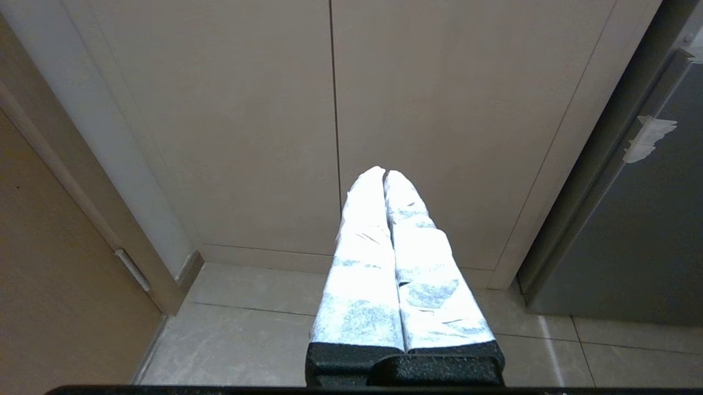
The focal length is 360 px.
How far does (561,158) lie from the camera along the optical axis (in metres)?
0.778

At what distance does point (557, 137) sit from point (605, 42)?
195 mm

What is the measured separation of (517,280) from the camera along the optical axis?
117.1 centimetres

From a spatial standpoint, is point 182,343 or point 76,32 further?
point 182,343

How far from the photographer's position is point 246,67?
731 mm

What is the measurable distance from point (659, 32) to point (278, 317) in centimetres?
112.6

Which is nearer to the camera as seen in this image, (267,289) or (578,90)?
(578,90)

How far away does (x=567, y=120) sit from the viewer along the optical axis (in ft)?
2.350

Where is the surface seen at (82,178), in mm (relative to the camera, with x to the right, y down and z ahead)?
(-571, -52, 745)

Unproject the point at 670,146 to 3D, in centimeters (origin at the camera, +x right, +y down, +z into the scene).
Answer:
(56.3, -10.0, 62.5)

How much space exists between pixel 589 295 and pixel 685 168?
1.472ft

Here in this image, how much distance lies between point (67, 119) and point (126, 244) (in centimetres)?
33.1

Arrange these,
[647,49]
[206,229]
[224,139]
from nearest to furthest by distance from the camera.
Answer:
1. [647,49]
2. [224,139]
3. [206,229]

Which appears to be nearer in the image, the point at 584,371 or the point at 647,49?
the point at 647,49

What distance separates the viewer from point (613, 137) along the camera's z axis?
2.252 ft

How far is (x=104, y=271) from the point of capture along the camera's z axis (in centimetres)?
85.6

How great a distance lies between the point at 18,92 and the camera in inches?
23.84

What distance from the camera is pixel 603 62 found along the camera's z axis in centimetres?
63.0

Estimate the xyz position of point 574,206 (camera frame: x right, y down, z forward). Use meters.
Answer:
(0.505, 0.008, 0.804)

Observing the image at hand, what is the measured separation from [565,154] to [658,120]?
0.612 feet

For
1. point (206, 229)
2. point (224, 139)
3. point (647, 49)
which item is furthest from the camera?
point (206, 229)

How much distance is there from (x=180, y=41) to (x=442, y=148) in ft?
1.945

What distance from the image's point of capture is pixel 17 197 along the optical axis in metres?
0.639
